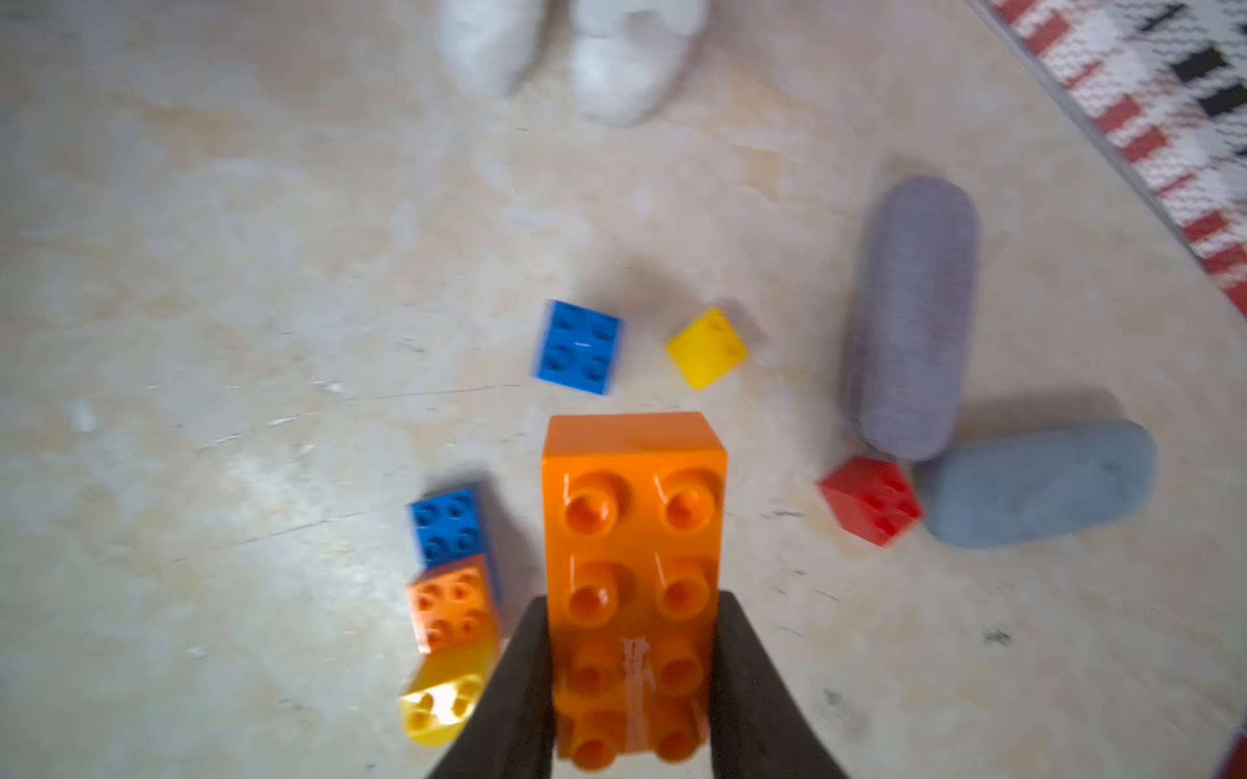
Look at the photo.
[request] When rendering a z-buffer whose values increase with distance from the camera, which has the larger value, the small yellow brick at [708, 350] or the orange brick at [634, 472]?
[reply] the small yellow brick
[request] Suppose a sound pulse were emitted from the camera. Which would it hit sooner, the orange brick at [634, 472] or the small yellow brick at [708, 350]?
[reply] the orange brick
